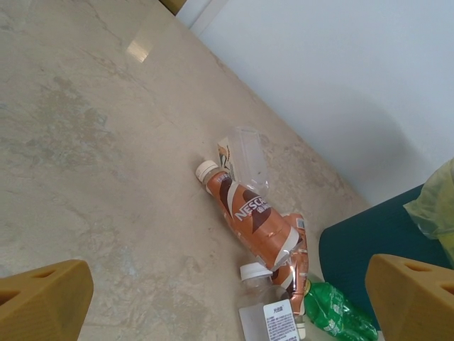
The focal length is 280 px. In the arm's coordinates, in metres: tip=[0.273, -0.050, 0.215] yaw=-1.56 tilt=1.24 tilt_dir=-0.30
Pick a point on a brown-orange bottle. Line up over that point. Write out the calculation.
Brown-orange bottle: pixel (254, 222)
Spot straight below the gripper: (53, 331)
Error right in the image ~ 0.158 m
Error up in the image ~ 0.121 m
Image right, in the arm's axes = (cos(yaw), sin(yaw)) = (cos(-1.56), sin(-1.56)) = (0.011, -1.000)
Image up, in the arm's axes = (-sin(yaw), cos(yaw)) = (1.000, 0.011)
Move = error right * image right + error up * image up = 0.158 * (0.011, -1.000) + 0.121 * (1.000, 0.011) = (0.123, -0.157) m
Target = tip + move = (0.273, -0.050) + (0.123, -0.157) = (0.396, -0.207) m
Length of the move = sqrt(0.123**2 + (-0.157)**2) = 0.199 m
Lined up to begin with (within 0.02 m)? 0.199 >= 0.02, so no
